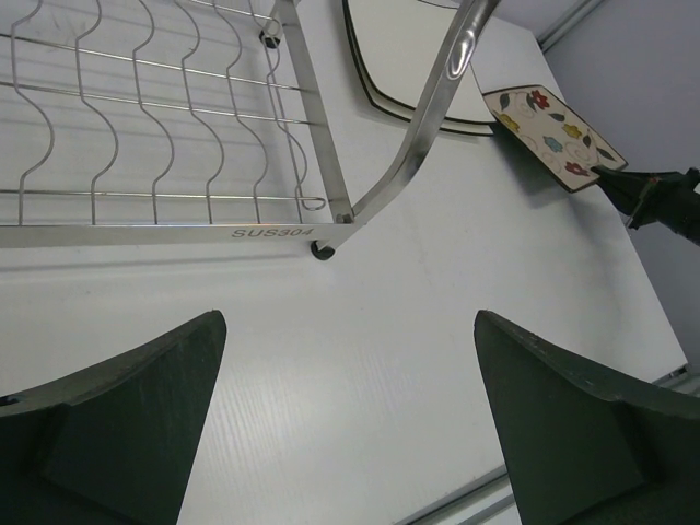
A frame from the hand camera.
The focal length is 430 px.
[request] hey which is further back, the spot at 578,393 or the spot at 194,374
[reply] Probably the spot at 194,374.
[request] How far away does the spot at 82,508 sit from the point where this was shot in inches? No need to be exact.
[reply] 3 inches, roughly.
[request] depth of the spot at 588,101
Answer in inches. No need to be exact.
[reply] 34 inches.
